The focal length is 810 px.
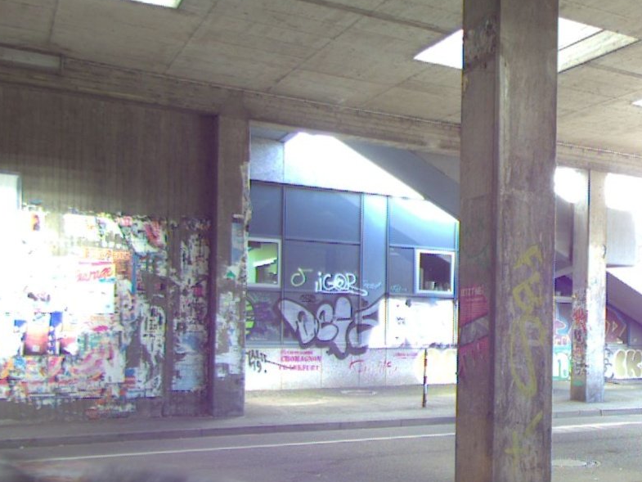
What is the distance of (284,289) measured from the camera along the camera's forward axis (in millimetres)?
16984

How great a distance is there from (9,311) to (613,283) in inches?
500

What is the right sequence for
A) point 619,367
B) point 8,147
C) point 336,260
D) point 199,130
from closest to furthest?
point 8,147, point 199,130, point 336,260, point 619,367

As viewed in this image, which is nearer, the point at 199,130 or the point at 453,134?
the point at 453,134

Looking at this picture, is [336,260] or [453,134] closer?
[453,134]

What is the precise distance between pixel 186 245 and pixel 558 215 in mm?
7350

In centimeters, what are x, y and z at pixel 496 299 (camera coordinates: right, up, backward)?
(113, -36, -508)

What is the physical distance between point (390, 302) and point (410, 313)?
1.74ft

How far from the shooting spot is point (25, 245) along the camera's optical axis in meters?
12.2

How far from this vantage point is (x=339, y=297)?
57.1 ft

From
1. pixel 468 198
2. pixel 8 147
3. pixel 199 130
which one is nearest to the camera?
pixel 468 198

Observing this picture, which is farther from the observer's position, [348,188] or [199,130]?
[348,188]

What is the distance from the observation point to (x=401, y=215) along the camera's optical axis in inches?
711

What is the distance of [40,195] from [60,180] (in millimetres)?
345

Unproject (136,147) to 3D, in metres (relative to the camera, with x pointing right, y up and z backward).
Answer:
(-2.60, 1.27, -12.82)

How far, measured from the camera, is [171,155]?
42.5 feet

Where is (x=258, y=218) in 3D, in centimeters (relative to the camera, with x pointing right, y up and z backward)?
(-117, 41, -1695)

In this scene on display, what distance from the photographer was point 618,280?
59.3 ft

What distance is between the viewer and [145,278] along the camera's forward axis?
41.6 feet

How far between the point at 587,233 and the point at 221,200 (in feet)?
23.2

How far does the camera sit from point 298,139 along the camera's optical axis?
17262mm

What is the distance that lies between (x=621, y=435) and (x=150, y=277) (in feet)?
23.6

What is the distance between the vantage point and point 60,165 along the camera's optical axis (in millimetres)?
12440
